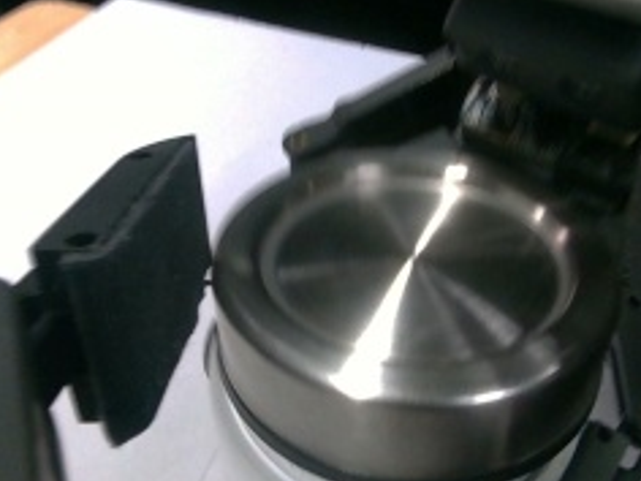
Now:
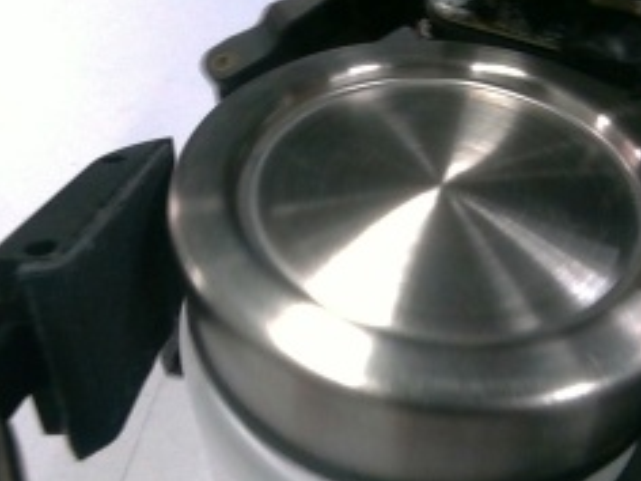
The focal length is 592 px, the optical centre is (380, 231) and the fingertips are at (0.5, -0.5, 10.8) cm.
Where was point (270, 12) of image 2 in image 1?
[338, 108]
